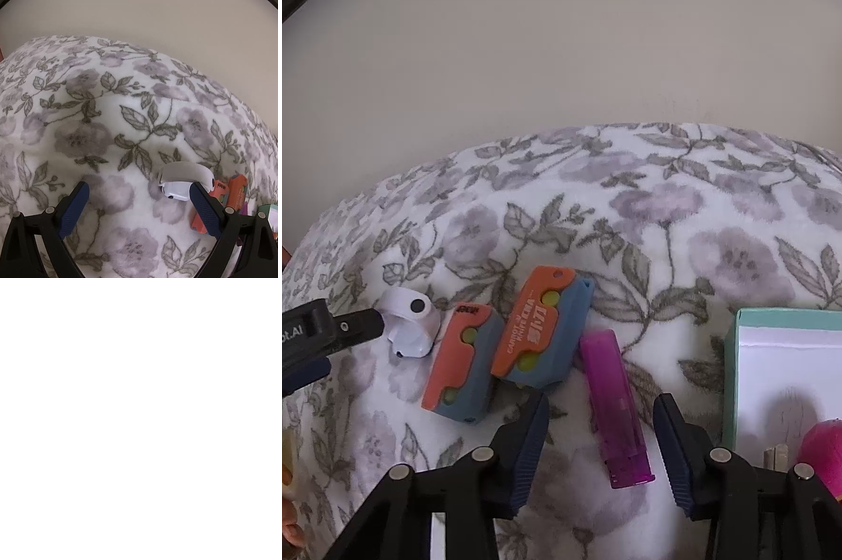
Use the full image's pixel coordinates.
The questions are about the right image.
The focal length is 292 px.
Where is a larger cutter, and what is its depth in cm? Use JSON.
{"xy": [540, 325], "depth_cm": 14.9}
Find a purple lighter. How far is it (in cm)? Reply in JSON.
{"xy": [616, 411], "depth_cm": 13.3}
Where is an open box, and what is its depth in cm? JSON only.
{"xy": [829, 323], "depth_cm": 11.6}
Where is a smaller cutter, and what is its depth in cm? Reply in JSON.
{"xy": [463, 362], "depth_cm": 14.8}
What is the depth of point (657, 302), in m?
0.165
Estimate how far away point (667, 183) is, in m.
0.212
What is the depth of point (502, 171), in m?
0.271
